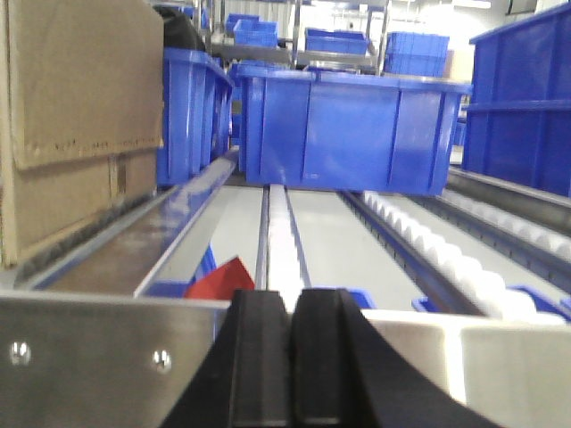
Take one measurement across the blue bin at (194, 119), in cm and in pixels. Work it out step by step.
True span ≈ 16.5 cm
Edge pixels: (190, 177), (199, 51)
Apparent span = √((199 - 190)² + (177 - 51)²) = 126 px
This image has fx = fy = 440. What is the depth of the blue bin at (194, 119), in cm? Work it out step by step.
Depth = focal length × true span / apparent span = 440 × 16.5 / 126 = 57.6 cm
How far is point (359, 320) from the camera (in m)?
0.10
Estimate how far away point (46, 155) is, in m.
0.28
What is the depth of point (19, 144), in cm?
26.3
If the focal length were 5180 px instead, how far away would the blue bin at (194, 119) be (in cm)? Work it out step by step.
Depth = focal length × true span / apparent span = 5180 × 16.5 / 126 = 678.3 cm
